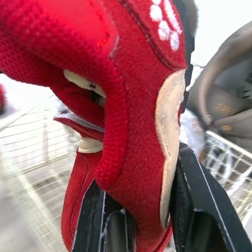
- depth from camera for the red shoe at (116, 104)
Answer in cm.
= 5
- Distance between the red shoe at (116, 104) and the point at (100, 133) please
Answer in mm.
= 25
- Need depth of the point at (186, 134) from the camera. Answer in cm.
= 16
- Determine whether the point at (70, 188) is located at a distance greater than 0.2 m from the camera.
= No.
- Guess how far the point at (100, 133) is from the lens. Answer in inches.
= 3
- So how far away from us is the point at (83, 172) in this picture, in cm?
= 10
